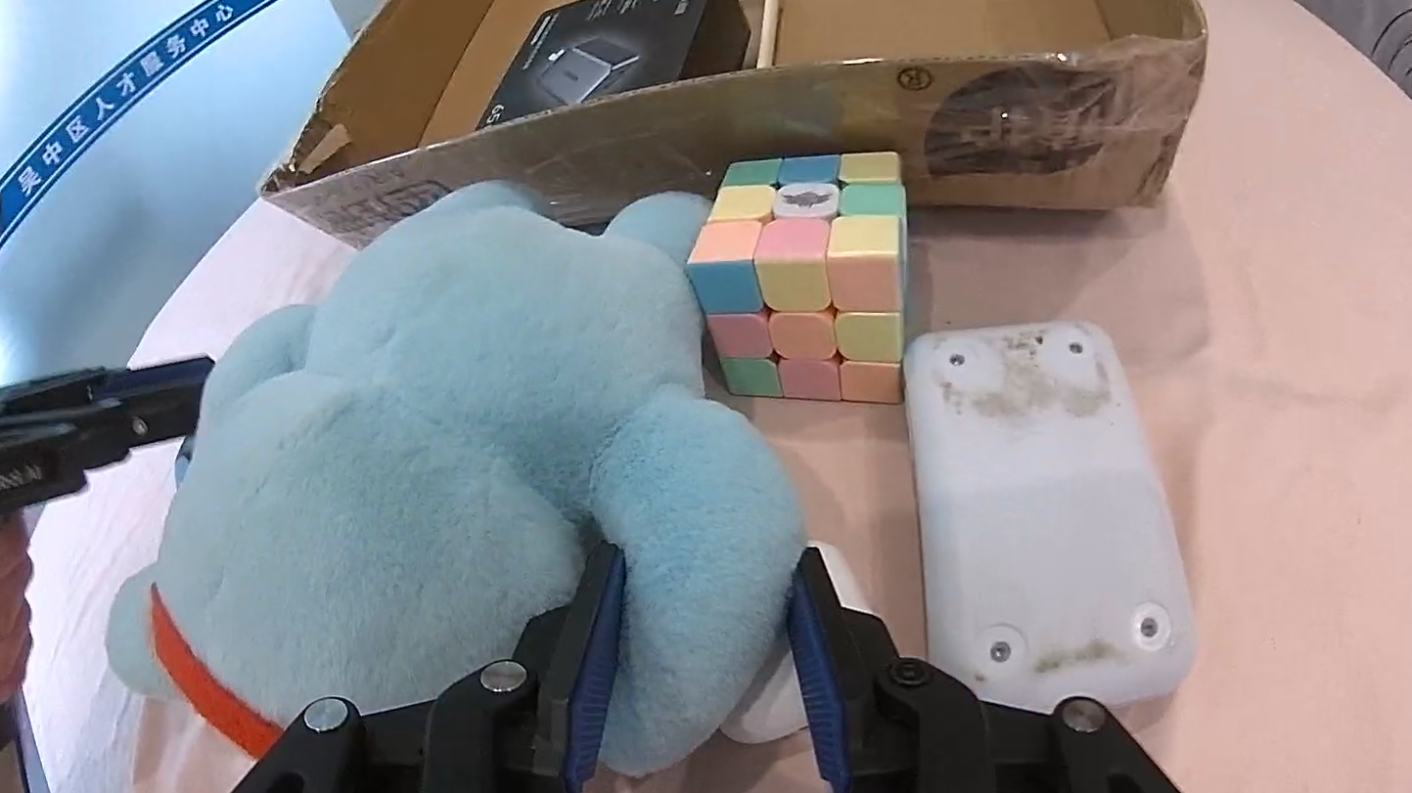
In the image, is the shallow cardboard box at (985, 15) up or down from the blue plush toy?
Up.
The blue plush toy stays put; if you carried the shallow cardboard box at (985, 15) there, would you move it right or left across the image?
Left.
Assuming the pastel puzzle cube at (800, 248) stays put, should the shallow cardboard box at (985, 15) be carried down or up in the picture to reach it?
Down.
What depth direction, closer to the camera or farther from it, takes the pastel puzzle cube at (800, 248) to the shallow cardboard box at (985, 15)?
Farther.
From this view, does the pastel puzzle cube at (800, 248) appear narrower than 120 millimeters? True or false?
True.
